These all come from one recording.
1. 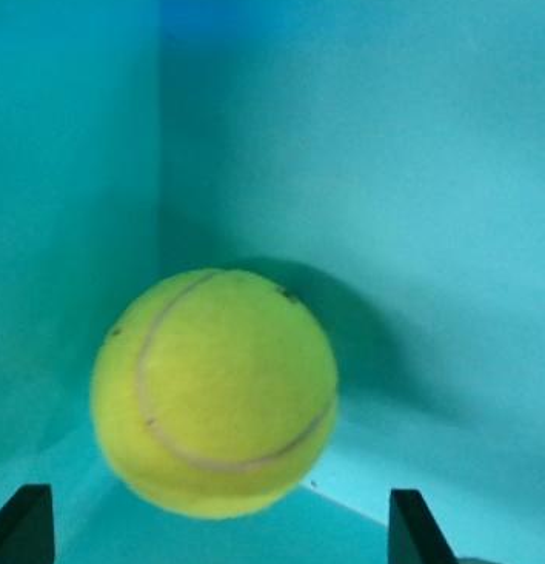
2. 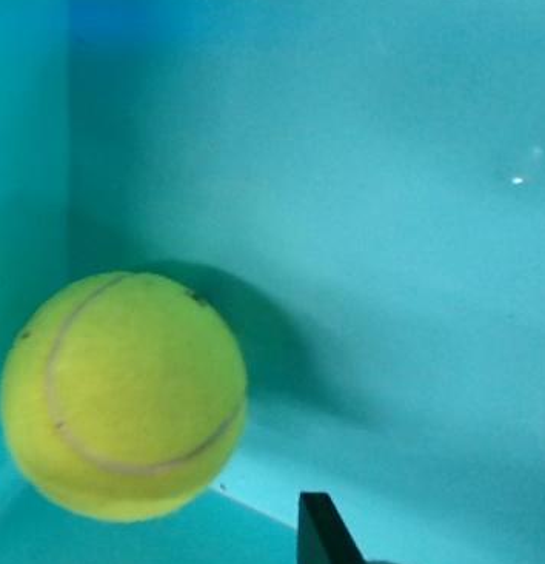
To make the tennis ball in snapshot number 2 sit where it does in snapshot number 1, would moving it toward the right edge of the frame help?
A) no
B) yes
B)
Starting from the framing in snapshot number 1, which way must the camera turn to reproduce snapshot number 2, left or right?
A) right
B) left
A)
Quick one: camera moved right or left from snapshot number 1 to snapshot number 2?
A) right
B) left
A)
